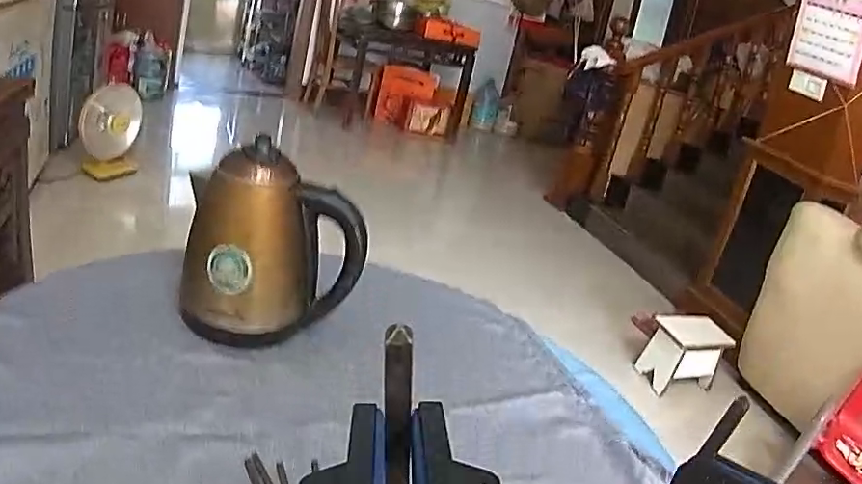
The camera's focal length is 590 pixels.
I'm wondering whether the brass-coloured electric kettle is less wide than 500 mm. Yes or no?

yes

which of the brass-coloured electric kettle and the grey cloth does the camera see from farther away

The brass-coloured electric kettle is further.

